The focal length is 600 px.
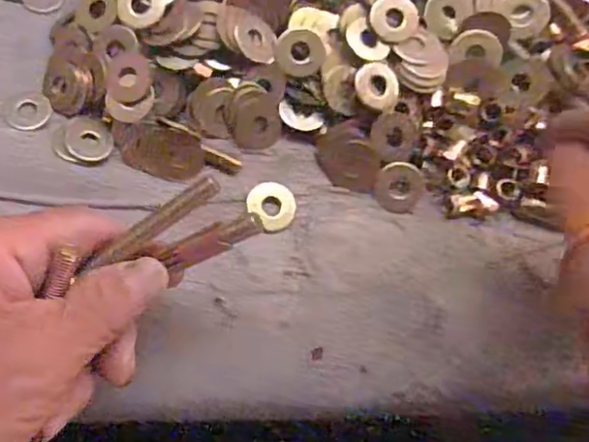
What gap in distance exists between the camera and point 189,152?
0.841 feet

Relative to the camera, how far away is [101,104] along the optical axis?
25.0 centimetres

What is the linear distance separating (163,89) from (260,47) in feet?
0.147

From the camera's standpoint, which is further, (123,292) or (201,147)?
(201,147)

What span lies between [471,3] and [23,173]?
8.30 inches

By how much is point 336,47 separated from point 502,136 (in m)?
0.080

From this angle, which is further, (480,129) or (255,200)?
(480,129)

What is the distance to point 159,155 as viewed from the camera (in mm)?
253

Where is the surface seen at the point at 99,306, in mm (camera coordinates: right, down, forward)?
(-61, 27, 181)

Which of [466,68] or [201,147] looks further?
[466,68]

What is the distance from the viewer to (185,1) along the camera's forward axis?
0.820 ft

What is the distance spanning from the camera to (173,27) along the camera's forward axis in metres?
0.248

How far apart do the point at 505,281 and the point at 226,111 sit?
0.134m

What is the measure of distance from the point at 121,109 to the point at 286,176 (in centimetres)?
7.8

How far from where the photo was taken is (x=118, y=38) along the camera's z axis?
247 millimetres

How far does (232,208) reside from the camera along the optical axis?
0.849 ft

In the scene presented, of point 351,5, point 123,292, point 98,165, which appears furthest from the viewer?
point 351,5

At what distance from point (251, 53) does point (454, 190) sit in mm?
106

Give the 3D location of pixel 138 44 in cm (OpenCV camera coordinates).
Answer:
(-6.6, -7.6, 24.7)

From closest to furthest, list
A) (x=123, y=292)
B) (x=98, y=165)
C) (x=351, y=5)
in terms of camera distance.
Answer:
1. (x=123, y=292)
2. (x=98, y=165)
3. (x=351, y=5)

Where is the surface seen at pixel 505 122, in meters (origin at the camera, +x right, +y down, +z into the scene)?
(0.086, -0.043, 0.286)

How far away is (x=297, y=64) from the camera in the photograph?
26.6cm

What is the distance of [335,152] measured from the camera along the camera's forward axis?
0.278 metres
